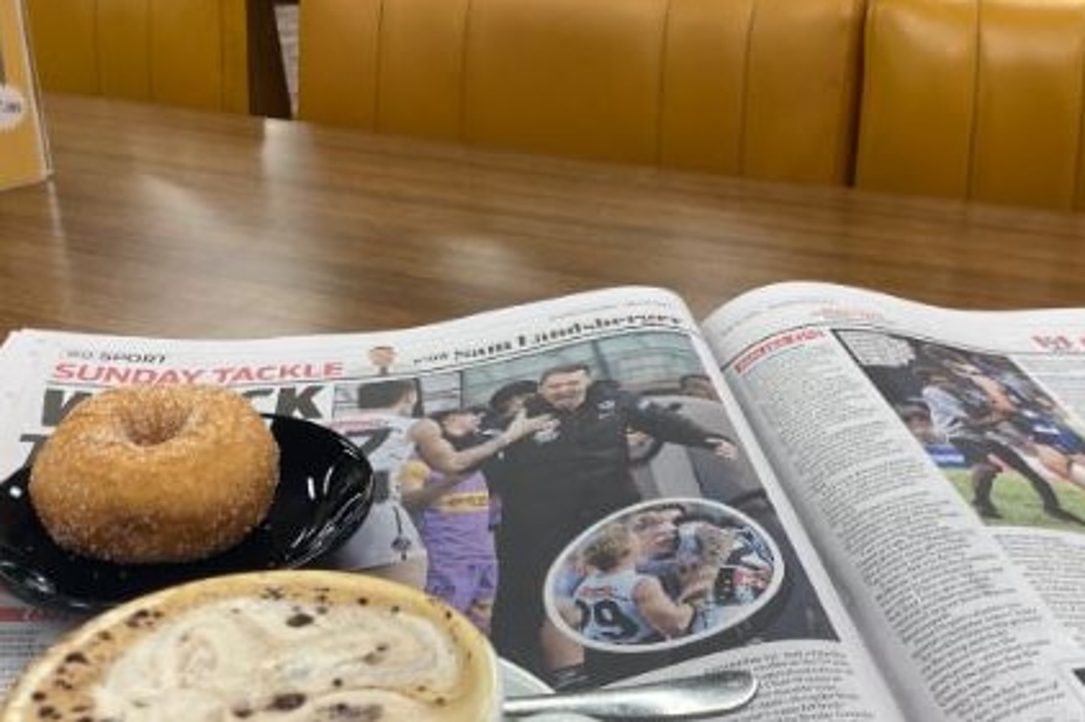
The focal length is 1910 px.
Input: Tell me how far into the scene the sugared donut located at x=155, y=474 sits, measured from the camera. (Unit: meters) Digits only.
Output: 0.624
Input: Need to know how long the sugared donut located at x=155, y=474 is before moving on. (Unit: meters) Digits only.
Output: 0.083
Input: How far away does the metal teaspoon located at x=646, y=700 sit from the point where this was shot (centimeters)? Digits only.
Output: 55.6
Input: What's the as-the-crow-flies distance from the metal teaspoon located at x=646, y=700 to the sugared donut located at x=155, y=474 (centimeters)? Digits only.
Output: 18.3
